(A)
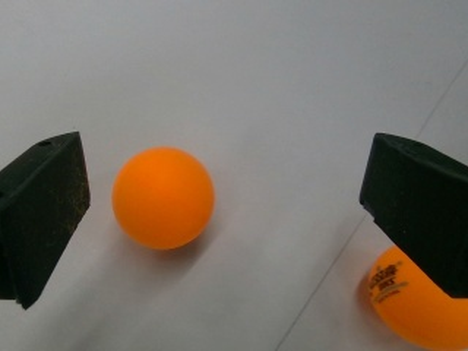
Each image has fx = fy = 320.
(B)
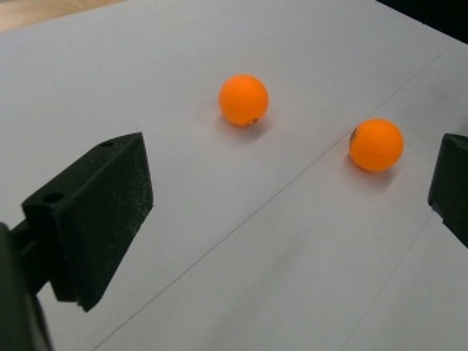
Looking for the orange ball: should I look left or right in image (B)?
right
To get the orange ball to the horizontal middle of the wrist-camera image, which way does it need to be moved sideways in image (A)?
right
